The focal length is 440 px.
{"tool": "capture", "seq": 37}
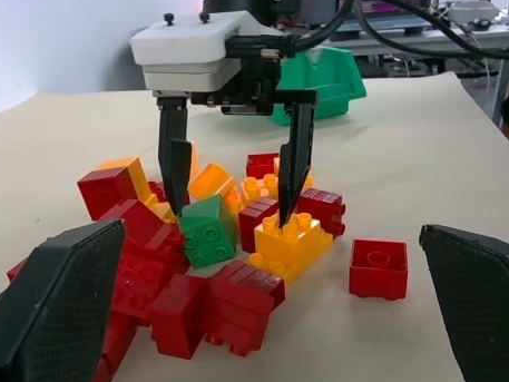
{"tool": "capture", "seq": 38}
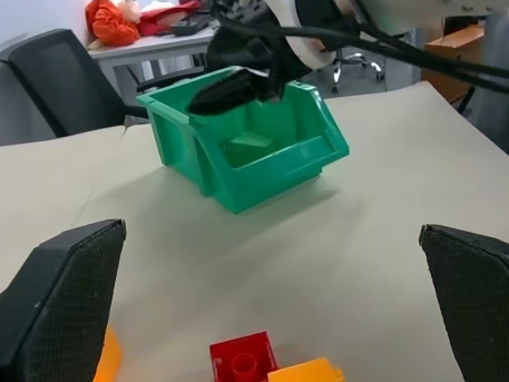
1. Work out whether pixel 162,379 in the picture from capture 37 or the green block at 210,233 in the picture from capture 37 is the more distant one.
The green block at 210,233 in the picture from capture 37, by depth.
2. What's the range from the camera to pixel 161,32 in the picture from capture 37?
The camera is 21.7 cm from pixel 161,32 in the picture from capture 37.
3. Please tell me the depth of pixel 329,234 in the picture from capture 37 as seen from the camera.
Depth: 30.3 cm.
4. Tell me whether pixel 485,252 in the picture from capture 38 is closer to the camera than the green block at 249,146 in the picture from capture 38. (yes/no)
yes
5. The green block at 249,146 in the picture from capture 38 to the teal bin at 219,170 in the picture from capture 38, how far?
roughly 9.6 cm
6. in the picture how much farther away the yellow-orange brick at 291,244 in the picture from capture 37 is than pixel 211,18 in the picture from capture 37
by 3.8 cm
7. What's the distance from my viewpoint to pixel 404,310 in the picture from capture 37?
That's 24.5 cm.
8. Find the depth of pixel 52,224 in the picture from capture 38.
Roughly 41.5 cm.
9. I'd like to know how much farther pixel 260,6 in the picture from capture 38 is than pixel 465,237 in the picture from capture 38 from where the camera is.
21.4 cm.
